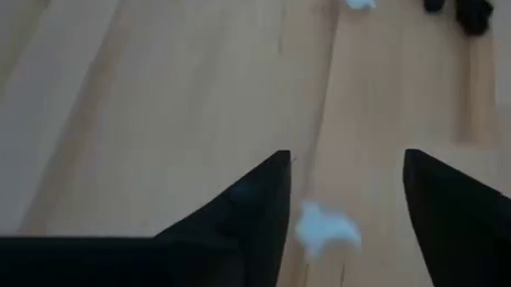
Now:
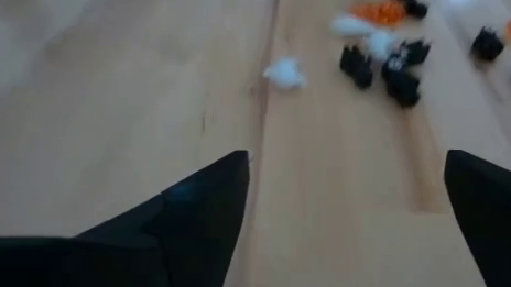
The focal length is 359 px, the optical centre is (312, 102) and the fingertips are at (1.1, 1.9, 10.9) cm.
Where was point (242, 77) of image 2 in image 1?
out of view
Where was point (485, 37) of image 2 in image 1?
out of view
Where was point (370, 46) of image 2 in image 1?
out of view
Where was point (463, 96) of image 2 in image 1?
out of view
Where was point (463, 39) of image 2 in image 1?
out of view
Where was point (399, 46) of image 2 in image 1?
out of view
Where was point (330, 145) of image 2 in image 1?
[391, 73]
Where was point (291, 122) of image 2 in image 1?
[357, 48]
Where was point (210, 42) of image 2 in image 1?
out of view
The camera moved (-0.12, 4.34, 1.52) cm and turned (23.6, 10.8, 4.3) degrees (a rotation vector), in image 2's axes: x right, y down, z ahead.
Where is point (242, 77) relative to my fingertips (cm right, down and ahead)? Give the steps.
In image 1: out of view, so can't triangulate
Depth by eye ≈ 21.3 cm
Right of the camera = (x - centre x) × depth / focal length = (242 - 312) × 21.3 / 359 = -4.2 cm
Down from the camera = (y - centre y) × depth / focal length = (77 - 102) × 21.3 / 359 = -1.5 cm
From the fingertips = (right, down, depth) - fingertips = (-4.2, -1.5, 21.3) - (1.1, 1.9, 10.9) = (-5.3, -3.4, 10.4) cm
If I closed now, would that point be between the fingertips? no
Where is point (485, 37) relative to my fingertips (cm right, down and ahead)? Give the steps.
In image 1: out of view, so can't triangulate
Depth by eye ≈ 25.6 cm
Right of the camera = (x - centre x) × depth / focal length = (485 - 312) × 25.6 / 359 = 12.3 cm
Down from the camera = (y - centre y) × depth / focal length = (37 - 102) × 25.6 / 359 = -4.6 cm
From the fingertips = (right, down, depth) - fingertips = (12.3, -4.6, 25.6) - (1.1, 1.9, 10.9) = (11.2, -6.5, 14.7) cm
If I closed now, would that point be between the fingertips? no
